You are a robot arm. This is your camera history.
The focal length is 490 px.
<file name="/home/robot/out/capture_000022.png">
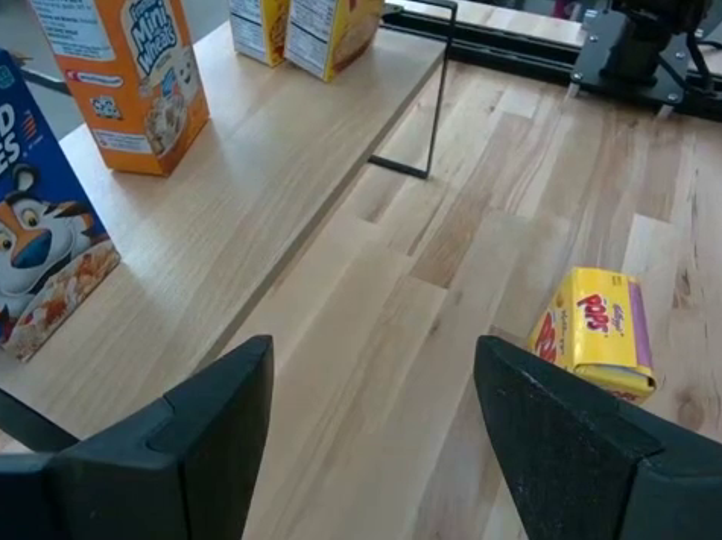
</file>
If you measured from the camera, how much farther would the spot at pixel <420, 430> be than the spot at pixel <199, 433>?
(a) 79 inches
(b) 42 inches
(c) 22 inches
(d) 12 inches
(d) 12 inches
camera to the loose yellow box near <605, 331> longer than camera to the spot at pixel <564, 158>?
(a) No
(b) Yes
(a) No
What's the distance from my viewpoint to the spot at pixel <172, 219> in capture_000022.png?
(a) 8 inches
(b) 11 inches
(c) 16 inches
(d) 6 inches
(b) 11 inches
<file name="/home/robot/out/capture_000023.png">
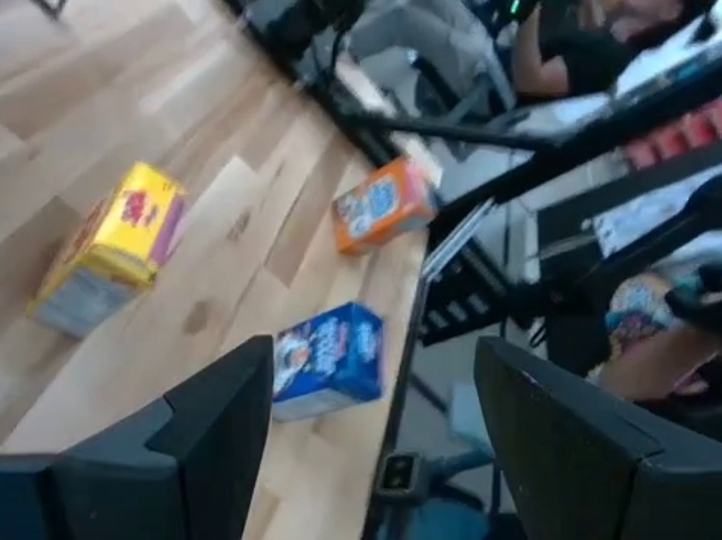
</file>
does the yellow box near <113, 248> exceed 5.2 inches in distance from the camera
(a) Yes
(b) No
(a) Yes
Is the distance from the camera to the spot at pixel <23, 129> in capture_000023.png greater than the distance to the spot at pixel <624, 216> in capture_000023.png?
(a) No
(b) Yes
(a) No
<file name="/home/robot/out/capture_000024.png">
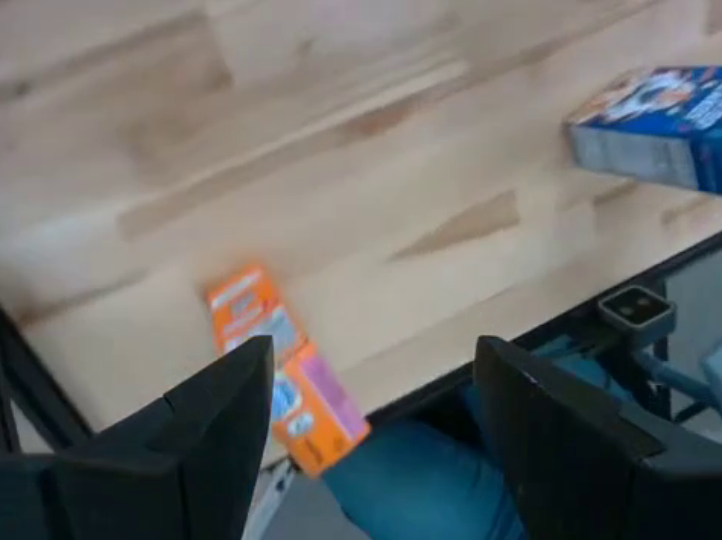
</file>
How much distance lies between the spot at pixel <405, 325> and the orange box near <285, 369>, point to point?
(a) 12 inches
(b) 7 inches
(b) 7 inches
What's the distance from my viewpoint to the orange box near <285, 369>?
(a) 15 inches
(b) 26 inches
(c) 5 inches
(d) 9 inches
(d) 9 inches
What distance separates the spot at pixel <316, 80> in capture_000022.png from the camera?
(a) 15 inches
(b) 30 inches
(a) 15 inches
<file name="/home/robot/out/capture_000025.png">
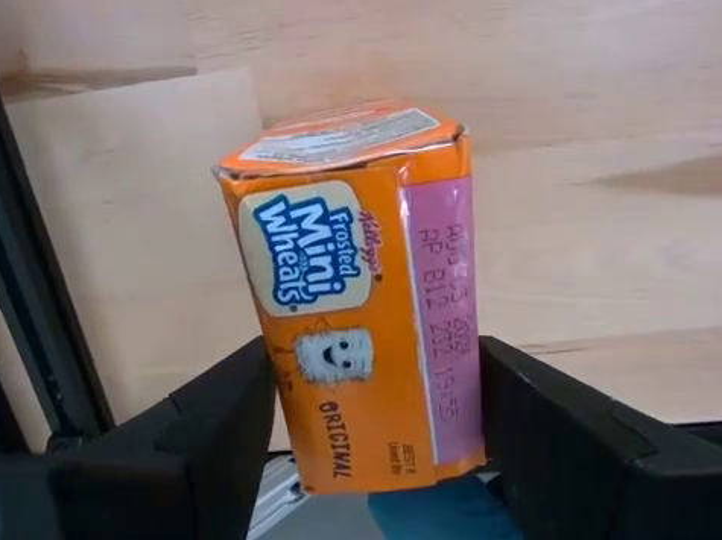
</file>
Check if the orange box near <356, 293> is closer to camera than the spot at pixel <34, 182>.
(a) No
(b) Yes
(b) Yes
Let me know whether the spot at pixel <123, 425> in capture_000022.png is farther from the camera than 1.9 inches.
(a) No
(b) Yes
(b) Yes
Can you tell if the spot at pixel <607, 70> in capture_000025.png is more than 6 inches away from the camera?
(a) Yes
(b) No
(a) Yes
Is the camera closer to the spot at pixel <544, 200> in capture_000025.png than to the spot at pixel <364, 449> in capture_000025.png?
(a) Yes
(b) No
(b) No
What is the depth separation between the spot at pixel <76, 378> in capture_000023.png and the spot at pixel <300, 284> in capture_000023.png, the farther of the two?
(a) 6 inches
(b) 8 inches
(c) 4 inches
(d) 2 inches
(b) 8 inches
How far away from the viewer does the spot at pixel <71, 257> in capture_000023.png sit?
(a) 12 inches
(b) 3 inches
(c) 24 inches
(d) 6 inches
(a) 12 inches
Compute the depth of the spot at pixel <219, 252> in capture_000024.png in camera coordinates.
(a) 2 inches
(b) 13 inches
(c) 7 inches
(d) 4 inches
(b) 13 inches
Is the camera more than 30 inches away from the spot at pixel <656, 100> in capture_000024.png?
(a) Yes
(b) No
(b) No
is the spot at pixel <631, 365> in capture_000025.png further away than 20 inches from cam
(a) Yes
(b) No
(b) No
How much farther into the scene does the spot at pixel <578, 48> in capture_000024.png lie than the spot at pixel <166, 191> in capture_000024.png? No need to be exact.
3 inches.
